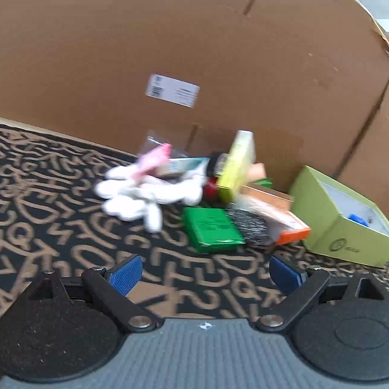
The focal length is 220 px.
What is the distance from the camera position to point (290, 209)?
425 mm

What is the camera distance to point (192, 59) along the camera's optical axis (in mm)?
306

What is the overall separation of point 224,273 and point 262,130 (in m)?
0.263

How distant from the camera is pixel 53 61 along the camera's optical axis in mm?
290

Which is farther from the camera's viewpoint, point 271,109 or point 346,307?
point 271,109

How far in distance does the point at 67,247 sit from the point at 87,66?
11.70 inches

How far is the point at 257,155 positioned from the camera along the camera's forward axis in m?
0.404

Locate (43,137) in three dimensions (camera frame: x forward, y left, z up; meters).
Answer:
(0.325, 0.274, 0.105)

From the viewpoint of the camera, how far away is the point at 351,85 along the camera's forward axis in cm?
31.4

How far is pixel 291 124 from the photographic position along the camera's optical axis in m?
0.369

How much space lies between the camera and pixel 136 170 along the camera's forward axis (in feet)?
1.011

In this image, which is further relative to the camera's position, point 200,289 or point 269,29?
point 269,29

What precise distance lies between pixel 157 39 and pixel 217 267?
13.43 inches

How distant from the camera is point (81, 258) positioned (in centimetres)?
18.7

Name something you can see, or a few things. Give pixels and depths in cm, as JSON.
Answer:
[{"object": "green packet", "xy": [213, 229], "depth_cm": 26.8}, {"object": "open lime box", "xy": [355, 239], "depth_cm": 30.5}, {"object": "large cardboard carton", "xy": [238, 75], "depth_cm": 32.1}, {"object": "white label", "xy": [173, 91], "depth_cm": 33.6}, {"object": "orange box", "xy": [289, 228], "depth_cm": 28.3}, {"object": "yellow box", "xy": [237, 166], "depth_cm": 33.4}]

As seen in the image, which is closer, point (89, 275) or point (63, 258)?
point (89, 275)

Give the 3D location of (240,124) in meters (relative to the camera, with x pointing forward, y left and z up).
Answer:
(0.371, -0.080, 0.123)

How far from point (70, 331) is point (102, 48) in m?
0.386
